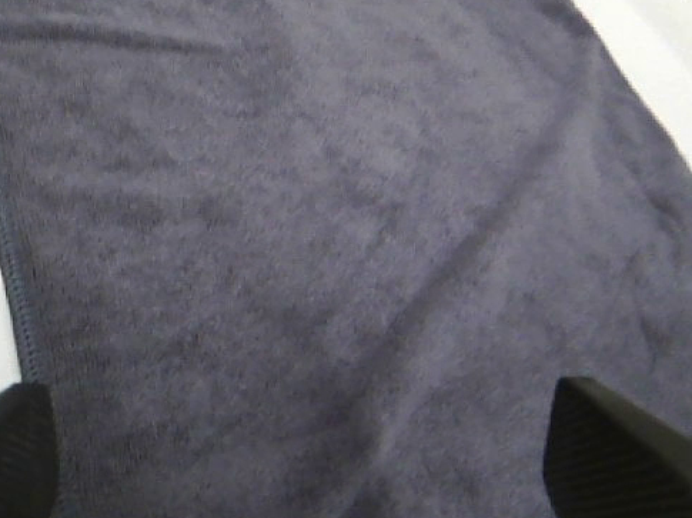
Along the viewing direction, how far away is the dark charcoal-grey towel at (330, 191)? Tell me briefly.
26.4 centimetres.
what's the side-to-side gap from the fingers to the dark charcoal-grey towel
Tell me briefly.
About 1.3 centimetres to the right.
